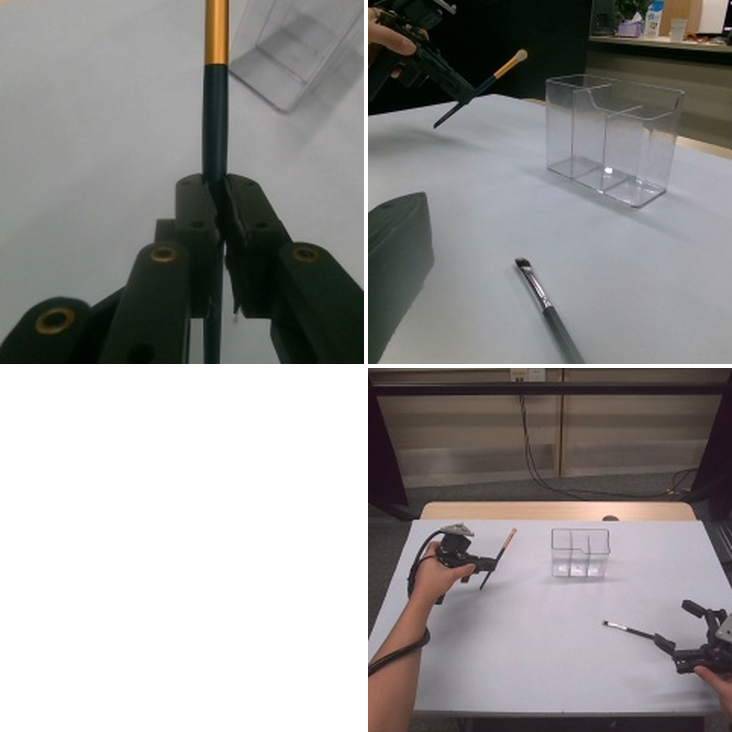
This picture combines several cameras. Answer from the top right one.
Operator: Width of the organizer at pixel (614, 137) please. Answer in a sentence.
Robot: For the organizer at pixel (614, 137), the width is 13.2cm.
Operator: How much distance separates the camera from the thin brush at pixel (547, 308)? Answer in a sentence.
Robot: The depth of the thin brush at pixel (547, 308) is 19.1cm.
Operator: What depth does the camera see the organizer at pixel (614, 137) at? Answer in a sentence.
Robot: In camera coordinates, the organizer at pixel (614, 137) has a depth of 29.3cm.
